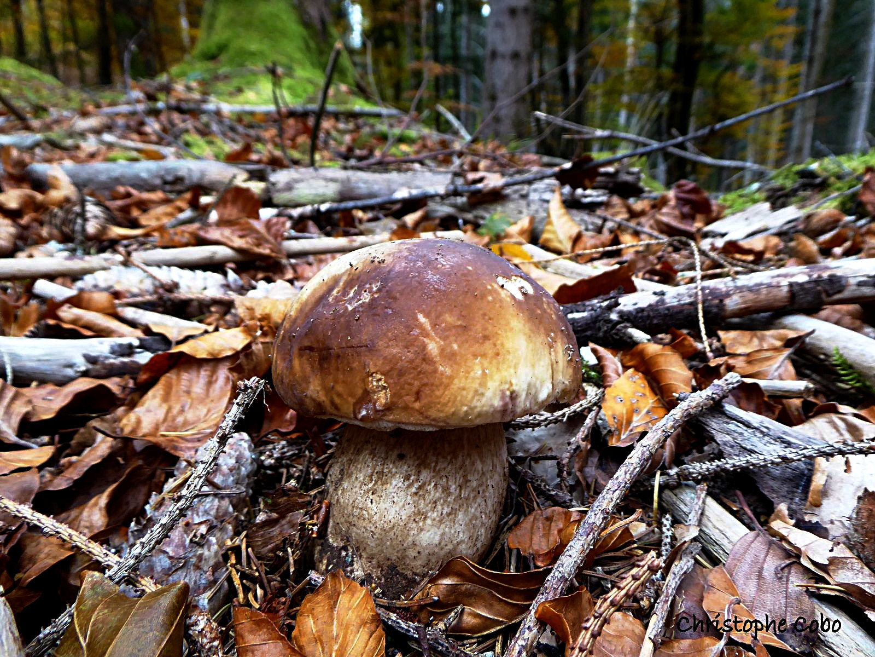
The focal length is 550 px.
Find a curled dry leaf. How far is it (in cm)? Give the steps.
Position in the image: (479, 597)
Opposite edges: (418, 598), (540, 588)
Apparent size = sqrt((540 - 418)^2 + (598 - 588)^2) = 122 px
Physical size ≈ 4.1 cm
Distance = focal length * physical size / apparent size = 550 * 4.1 / 122 = 18.5 cm
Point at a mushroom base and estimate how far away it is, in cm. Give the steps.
Position in the image: (415, 499)
Opposite edges: (329, 534), (506, 462)
Apparent size = sqrt((506 - 329)^2 + (534 - 462)^2) = 191 px
Physical size ≈ 6.9 cm
Distance = focal length * physical size / apparent size = 550 * 6.9 / 191 = 19.9 cm
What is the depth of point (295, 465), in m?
0.24
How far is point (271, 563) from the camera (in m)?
0.20
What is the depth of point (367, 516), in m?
0.20
